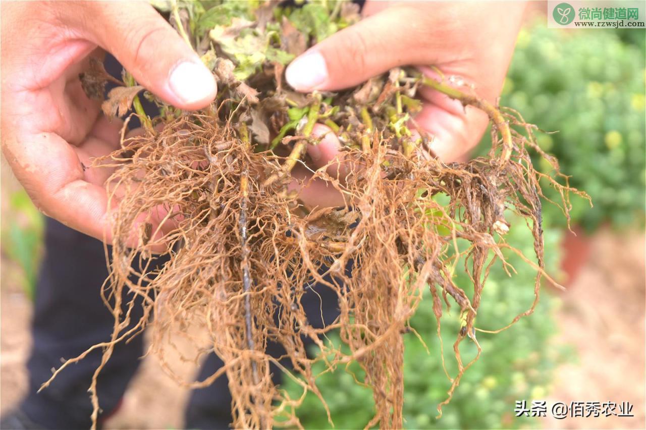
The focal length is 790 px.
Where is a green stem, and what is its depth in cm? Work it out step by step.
Position in the image: (481, 106)
Endpoints: (424, 77), (513, 142)
Span in pixels = sqrt((513 - 424)**2 + (142 - 77)**2) = 110 px
Physical span ~ 3.9 cm
Depth = focal length * physical span / span in pixels = 790 * 3.9 / 110 = 28.0 cm
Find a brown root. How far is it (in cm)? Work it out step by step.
Position in the image: (308, 246)
Endpoints: (110, 269), (568, 203)
Span in pixels = sqrt((568 - 110)**2 + (269 - 203)**2) = 463 px
Physical span ~ 14.7 cm
Depth = focal length * physical span / span in pixels = 790 * 14.7 / 463 = 25.1 cm
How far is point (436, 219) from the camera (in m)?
0.251
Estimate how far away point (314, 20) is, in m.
0.316
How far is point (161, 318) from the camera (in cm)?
23.5
